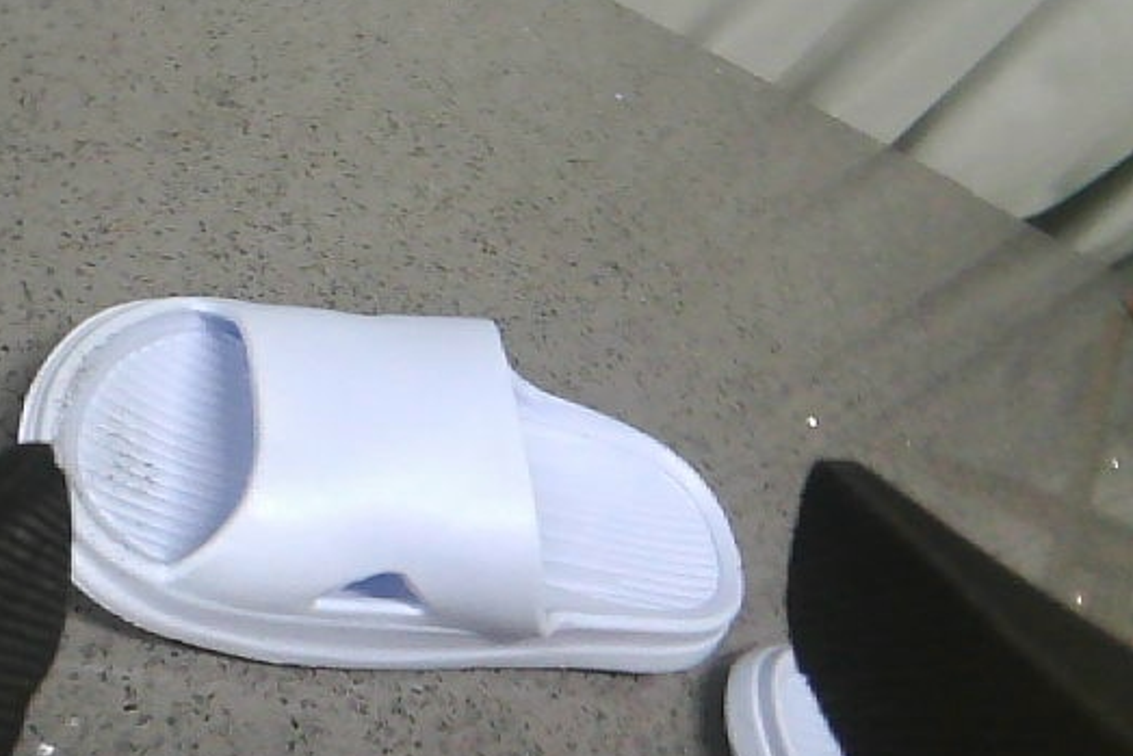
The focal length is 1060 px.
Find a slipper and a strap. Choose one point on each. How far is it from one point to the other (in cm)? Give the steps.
Slipper: at (319, 488), depth ≈ 25.8 cm
Strap: at (391, 462), depth ≈ 27.0 cm
Offset across the image ≈ 1.7 cm
Depth offset = 27.0 - 25.8 = 1.2 cm
Straight-line distance = √(offset across the image² + depth offset²) = √(1.7² + 1.2²) = 2.1 cm
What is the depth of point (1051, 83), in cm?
79.1
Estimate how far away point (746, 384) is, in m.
0.49
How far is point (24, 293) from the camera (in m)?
0.30
